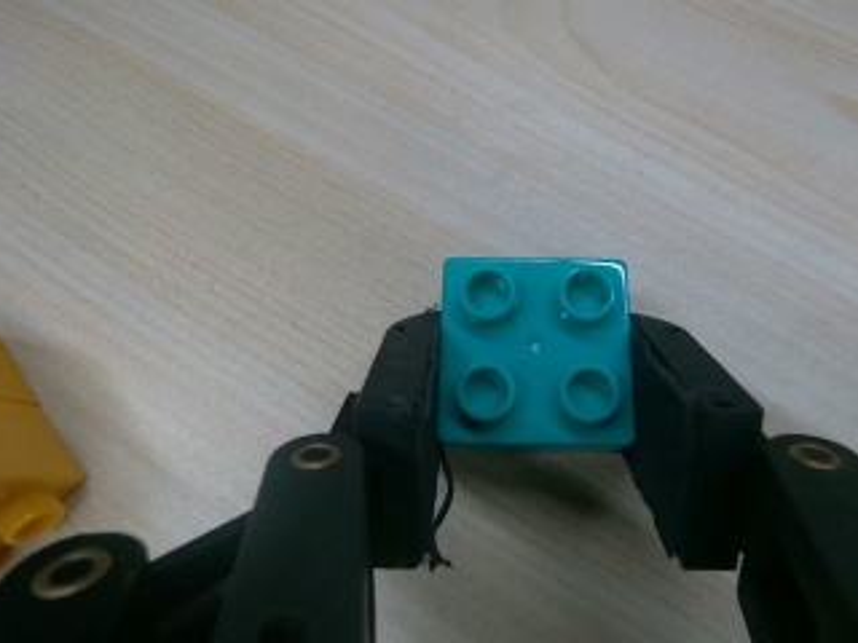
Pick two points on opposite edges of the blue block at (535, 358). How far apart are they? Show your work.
Real size: about 2.8 cm
Edge pixels: (534, 445), (538, 260)
Size in pixels = sqrt((538 - 534)^2 + (445 - 260)^2) = 185 px
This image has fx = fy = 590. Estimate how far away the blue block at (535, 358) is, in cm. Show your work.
Distance from the camera = focal length * real size / size in pixels = 590 * 2.8 / 185 = 8.9 cm
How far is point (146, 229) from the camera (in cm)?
12.8
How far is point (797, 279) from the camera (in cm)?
11.8
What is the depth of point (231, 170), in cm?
13.1
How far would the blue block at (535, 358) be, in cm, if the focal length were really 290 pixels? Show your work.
Distance from the camera = focal length * real size / size in pixels = 290 * 2.8 / 185 = 4.4 cm
